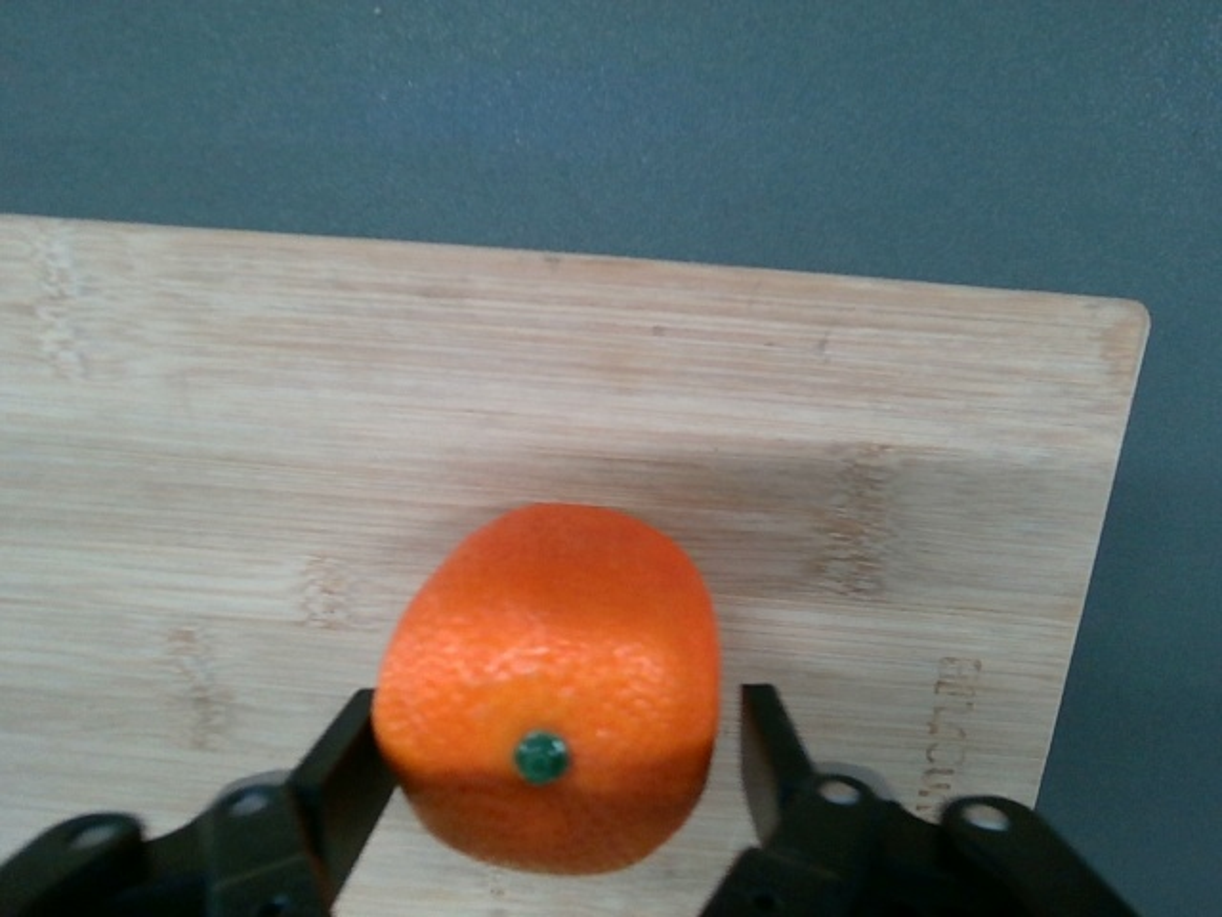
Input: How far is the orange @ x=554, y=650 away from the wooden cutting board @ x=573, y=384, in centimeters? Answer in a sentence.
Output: The actual distance between the orange @ x=554, y=650 and the wooden cutting board @ x=573, y=384 is close to 6.5 centimeters.
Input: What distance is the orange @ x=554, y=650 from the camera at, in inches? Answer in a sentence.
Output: The z-distance from the camera to the orange @ x=554, y=650 is 4.7 inches.
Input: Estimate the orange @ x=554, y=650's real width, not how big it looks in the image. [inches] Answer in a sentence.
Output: To grasp the orange @ x=554, y=650, the gripper must open about 2.3 inches.
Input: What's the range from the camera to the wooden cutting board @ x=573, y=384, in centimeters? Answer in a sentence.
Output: Relative to the camera, the wooden cutting board @ x=573, y=384 sits at a depth of 16.4 centimeters.
